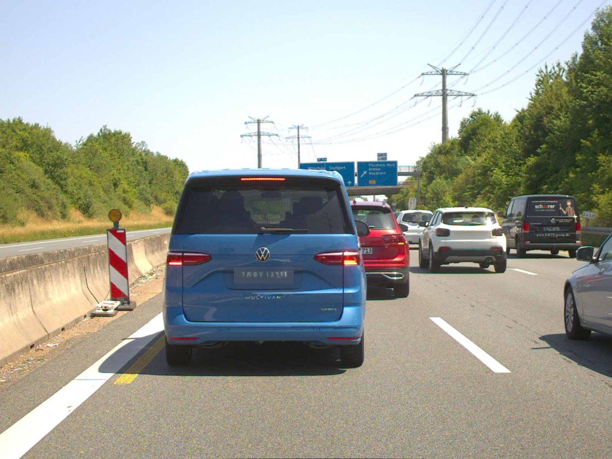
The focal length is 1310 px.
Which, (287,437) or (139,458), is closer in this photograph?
(139,458)

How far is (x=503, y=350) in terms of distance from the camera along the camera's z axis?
13.9 m

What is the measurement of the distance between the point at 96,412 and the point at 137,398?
56 cm

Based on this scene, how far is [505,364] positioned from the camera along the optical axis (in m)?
12.6

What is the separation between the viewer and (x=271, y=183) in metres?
11.7

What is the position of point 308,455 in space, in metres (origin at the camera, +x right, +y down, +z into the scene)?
(0.01, 1.37, 8.01)

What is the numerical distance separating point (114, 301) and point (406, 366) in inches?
302

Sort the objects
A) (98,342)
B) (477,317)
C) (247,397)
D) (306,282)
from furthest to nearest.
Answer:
(477,317) → (98,342) → (306,282) → (247,397)

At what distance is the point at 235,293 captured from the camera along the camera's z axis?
11695mm

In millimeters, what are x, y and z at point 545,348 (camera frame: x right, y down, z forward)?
(2596, 1283, 14217)

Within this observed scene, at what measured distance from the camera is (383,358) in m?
13.1

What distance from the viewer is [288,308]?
11668mm

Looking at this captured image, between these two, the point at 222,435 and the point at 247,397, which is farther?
the point at 247,397

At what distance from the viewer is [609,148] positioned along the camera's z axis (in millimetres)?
76386

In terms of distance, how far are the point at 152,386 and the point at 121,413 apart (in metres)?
1.73

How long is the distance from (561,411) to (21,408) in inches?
160

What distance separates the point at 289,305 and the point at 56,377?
2.19 m

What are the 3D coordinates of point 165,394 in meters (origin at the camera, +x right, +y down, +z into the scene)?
(-1.14, 1.33, 10.67)

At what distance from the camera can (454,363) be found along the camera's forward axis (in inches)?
504

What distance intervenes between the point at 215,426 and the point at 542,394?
2.93 metres

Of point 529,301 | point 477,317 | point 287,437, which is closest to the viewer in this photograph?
point 287,437

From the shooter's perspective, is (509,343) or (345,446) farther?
(509,343)

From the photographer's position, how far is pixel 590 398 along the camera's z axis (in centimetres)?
1044
